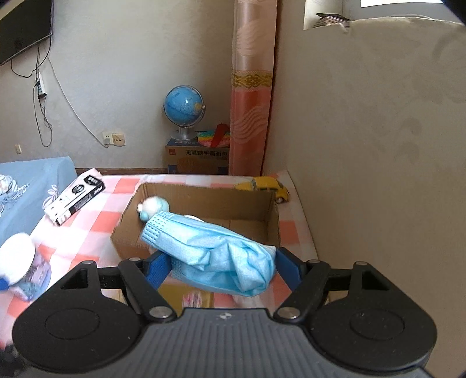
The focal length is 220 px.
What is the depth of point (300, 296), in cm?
6.4
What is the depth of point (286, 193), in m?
0.435
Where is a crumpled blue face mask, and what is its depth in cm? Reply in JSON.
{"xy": [215, 250], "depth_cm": 11.7}
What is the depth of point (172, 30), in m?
0.869
